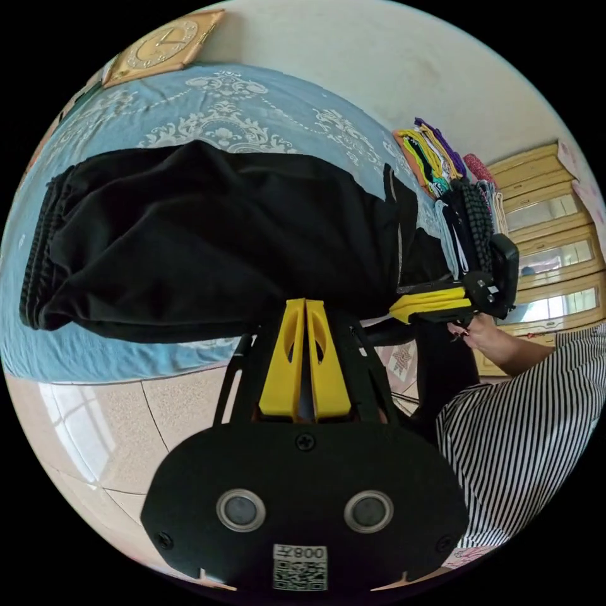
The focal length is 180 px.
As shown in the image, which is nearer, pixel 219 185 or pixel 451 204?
pixel 219 185

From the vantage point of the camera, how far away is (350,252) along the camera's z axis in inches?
15.16

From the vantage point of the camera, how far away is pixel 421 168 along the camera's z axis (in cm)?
86.4

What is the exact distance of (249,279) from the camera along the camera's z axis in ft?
0.859

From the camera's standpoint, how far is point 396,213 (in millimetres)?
519

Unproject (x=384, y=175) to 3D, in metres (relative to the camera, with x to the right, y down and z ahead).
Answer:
(0.367, -0.614, 0.633)

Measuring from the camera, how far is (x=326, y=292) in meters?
0.337

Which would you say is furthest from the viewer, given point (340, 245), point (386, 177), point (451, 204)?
point (451, 204)

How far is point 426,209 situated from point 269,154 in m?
1.045

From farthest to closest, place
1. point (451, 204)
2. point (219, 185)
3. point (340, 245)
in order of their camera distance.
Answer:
1. point (451, 204)
2. point (340, 245)
3. point (219, 185)

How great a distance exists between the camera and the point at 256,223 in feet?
0.918

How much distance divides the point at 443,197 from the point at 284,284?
138.2cm

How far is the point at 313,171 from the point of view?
1.091 ft

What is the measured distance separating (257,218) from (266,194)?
0.203 ft

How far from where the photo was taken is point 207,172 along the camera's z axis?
9.59 inches

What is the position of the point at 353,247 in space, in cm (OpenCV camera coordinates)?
(11.4, -14.6, 39.4)

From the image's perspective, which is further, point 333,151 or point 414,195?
point 414,195

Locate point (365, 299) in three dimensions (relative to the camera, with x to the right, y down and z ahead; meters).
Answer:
(0.137, -0.022, 0.393)

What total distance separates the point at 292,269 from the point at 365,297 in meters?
0.188

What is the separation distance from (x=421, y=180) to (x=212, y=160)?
135.2 cm

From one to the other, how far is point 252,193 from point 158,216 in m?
0.176

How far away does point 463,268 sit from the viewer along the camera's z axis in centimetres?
83.9

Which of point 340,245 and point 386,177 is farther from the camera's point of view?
point 386,177
